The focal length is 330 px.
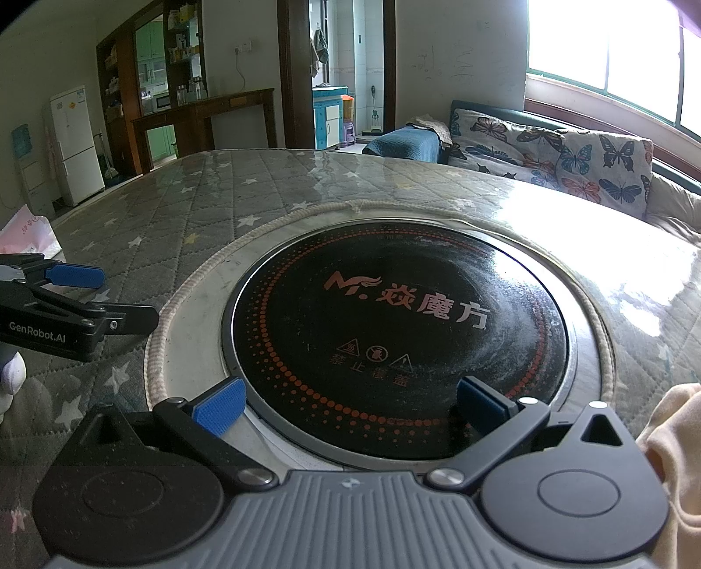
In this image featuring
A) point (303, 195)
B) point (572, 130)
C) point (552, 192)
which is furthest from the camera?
point (572, 130)

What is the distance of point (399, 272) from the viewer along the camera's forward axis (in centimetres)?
23.7

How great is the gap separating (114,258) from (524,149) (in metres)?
1.68

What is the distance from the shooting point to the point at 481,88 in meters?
1.43

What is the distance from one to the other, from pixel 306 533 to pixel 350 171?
44.2 cm

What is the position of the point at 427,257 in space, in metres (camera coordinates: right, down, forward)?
(0.061, -0.038, 0.252)

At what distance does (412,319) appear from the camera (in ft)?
0.65

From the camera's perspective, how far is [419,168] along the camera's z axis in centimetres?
44.4

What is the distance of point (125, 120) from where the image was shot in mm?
2742

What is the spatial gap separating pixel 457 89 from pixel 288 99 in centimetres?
118.3

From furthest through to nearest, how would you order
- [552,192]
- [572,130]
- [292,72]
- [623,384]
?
[292,72] > [572,130] > [552,192] > [623,384]

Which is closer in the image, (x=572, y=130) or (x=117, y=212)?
(x=117, y=212)

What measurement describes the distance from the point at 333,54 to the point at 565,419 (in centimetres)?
434.2

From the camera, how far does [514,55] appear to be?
1.22 meters

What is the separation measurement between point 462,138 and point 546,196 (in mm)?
1291

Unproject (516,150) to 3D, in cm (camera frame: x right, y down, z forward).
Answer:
(81.6, -76.8, 132.6)

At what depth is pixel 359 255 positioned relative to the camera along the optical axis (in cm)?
25.6

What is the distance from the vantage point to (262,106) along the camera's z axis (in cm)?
201.0

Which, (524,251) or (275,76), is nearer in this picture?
(524,251)

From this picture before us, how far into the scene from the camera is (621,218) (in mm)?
348

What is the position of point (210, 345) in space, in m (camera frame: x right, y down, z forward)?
(-0.085, 0.024, 0.183)

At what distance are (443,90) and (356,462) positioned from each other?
199.2 centimetres

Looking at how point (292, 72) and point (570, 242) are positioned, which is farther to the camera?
point (292, 72)
